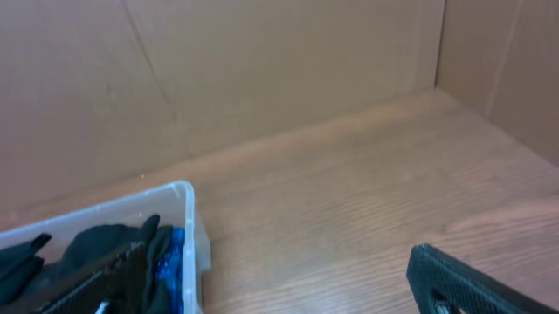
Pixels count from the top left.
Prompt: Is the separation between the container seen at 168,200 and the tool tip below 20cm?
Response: no

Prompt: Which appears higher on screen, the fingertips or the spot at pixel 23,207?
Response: the spot at pixel 23,207

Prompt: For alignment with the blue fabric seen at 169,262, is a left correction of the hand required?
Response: yes

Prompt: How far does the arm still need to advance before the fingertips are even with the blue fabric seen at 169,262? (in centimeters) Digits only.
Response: 21.9

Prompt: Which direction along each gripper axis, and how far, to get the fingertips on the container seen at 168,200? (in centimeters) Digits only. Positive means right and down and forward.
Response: [-17.8, 18.4, 31.3]

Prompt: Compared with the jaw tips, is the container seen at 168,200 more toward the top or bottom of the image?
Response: top

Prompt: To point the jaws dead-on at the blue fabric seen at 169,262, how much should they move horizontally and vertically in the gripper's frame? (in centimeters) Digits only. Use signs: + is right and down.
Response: [-14.9, 22.4]

